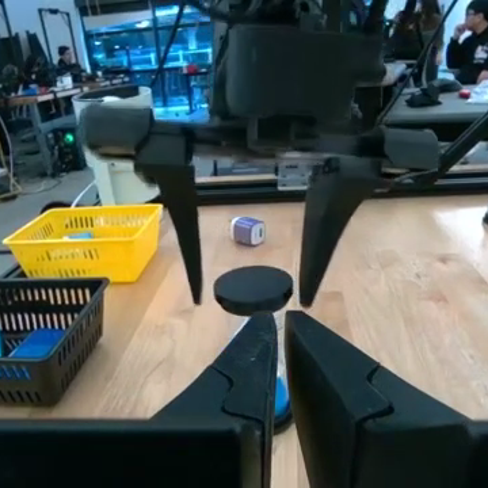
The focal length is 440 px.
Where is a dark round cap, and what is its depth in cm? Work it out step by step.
Position in the image: (251, 289)
Edges: (214, 290), (292, 290)
Apparent size = 292 − 214 = 78 px
Actual size ≈ 4.3 cm
Distance = focal length × actual size / apparent size = 440 × 4.3 / 78 = 24.3 cm
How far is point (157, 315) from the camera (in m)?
0.416
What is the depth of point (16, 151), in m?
3.752
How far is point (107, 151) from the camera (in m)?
0.206
